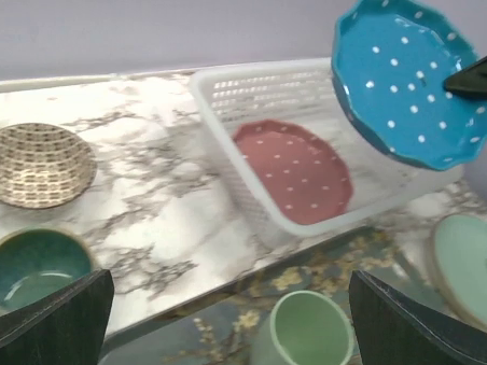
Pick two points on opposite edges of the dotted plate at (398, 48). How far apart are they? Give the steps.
Actual size ≈ 19.3 cm
Opposite edges: (347, 13), (475, 156)
Size in the image = √((475 − 347)² + (156 − 13)²) = 192 px
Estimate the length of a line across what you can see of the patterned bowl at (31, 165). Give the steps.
Actual size ≈ 9.5 cm
Opposite edges: (35, 123), (35, 208)
Size in the image = 208 − 123 = 85 px
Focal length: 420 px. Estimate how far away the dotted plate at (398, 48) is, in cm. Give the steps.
Distance from the camera = focal length × actual size / size in the image = 420 × 19.3 / 192 = 42.2 cm
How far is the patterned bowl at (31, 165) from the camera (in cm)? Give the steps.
Distance from the camera = focal length × actual size / size in the image = 420 × 9.5 / 85 = 46.9 cm
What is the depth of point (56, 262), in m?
0.41
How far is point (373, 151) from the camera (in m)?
0.72
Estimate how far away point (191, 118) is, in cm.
63.8
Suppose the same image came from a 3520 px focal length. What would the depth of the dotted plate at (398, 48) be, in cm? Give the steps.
Distance from the camera = focal length × actual size / size in the image = 3520 × 19.3 / 192 = 353.8 cm
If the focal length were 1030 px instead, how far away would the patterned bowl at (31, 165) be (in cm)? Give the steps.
Distance from the camera = focal length × actual size / size in the image = 1030 × 9.5 / 85 = 115.1 cm
